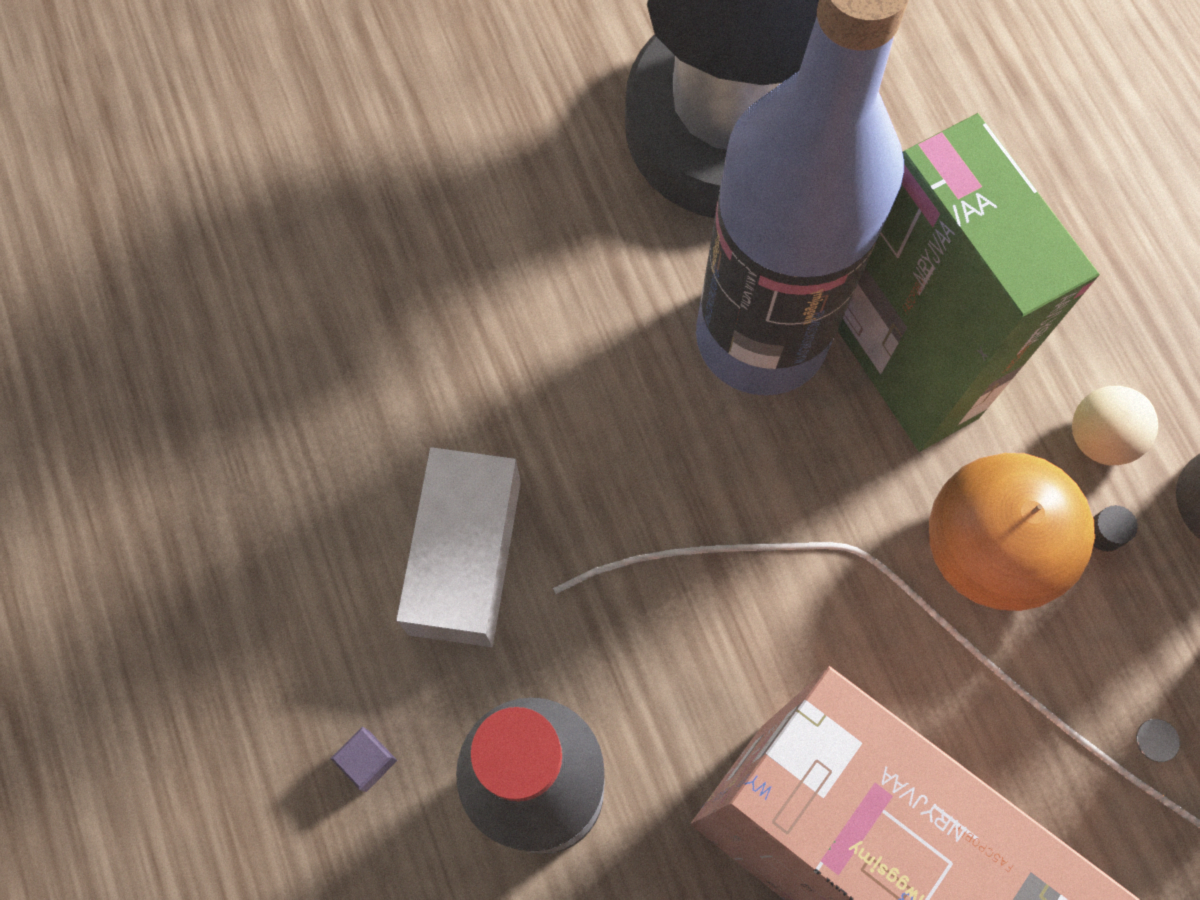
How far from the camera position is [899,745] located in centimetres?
45.1

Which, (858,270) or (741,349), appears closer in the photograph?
(858,270)

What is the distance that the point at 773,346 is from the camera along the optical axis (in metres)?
0.65

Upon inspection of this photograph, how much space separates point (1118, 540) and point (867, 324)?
0.17 m

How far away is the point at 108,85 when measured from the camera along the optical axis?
0.78 m

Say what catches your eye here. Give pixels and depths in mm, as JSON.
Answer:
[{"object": "box", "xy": [960, 283], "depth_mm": 565}, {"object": "cap", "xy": [1113, 528], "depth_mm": 671}]

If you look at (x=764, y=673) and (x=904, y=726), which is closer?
(x=904, y=726)

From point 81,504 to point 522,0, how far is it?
402 mm

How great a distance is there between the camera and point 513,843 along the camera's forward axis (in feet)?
1.65

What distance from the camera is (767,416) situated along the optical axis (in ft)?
2.33

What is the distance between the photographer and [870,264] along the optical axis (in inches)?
25.24

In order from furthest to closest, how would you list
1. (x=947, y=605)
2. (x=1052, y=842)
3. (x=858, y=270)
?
(x=947, y=605)
(x=858, y=270)
(x=1052, y=842)

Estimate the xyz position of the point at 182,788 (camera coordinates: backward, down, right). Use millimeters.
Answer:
(-647, 172, -212)

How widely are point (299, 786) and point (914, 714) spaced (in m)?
0.32

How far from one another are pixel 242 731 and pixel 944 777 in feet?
1.22

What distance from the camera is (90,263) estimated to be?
0.74 meters

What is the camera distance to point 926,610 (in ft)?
2.21

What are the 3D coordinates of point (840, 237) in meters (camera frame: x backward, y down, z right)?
(-0.538, -0.090, 0.101)
